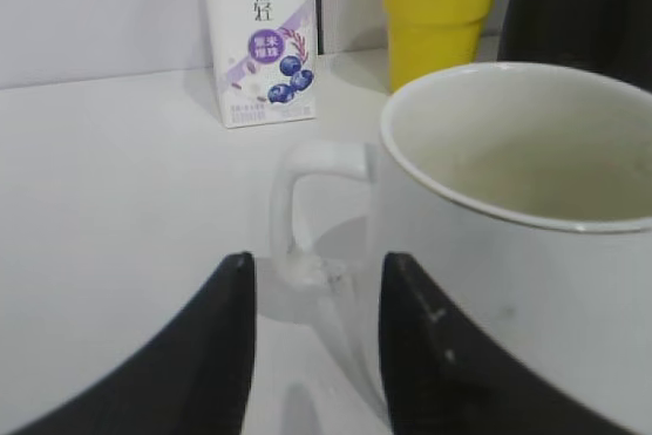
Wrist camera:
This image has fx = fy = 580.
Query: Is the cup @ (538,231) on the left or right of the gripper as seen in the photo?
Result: right
